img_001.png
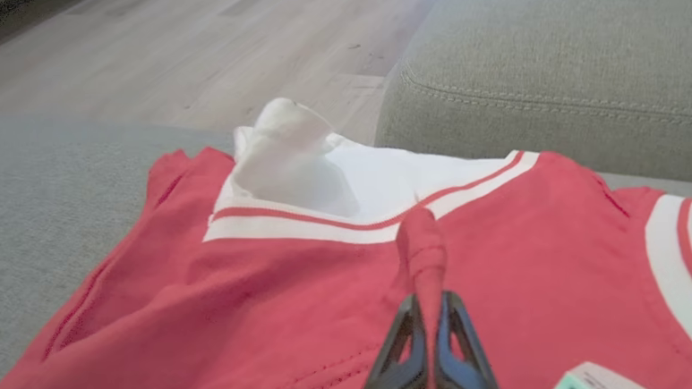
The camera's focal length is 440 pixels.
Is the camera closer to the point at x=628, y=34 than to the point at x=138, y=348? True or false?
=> False.
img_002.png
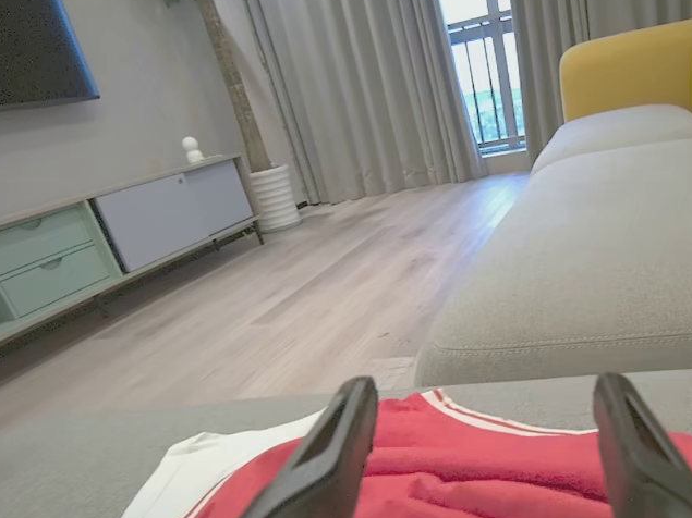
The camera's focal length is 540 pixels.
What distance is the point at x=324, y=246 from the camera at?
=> Roughly 282.4 centimeters.
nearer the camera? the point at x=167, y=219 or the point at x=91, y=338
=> Looks like the point at x=91, y=338.
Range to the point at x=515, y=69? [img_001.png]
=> The camera is 32.7 centimeters from the point at x=515, y=69.
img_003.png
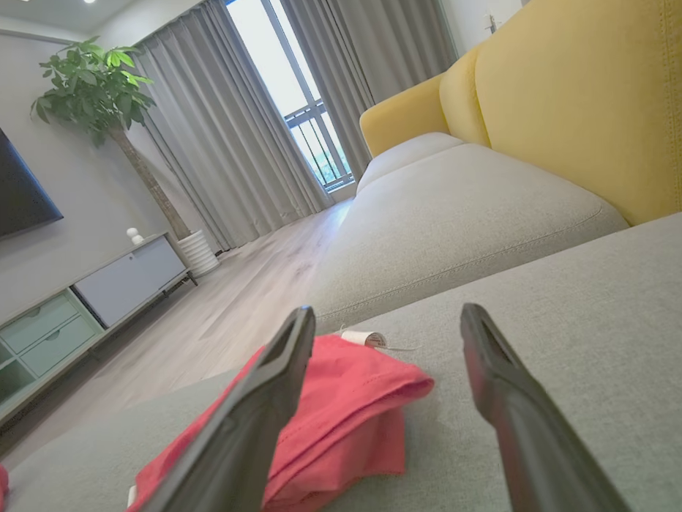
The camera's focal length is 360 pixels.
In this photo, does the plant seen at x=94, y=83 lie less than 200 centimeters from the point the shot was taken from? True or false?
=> False.
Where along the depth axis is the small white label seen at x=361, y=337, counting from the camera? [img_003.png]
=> I'd say 24.4 centimeters.
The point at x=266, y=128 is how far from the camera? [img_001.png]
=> 17.2 centimeters from the camera.
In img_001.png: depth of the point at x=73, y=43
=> Its depth is about 167.0 centimeters.
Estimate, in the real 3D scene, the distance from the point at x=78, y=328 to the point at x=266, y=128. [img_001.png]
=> Looks like 8.7 centimeters.
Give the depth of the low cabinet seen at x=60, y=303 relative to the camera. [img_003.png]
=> Estimated at 209.0 centimeters.
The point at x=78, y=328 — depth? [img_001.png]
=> Depth: 13.7 centimeters.
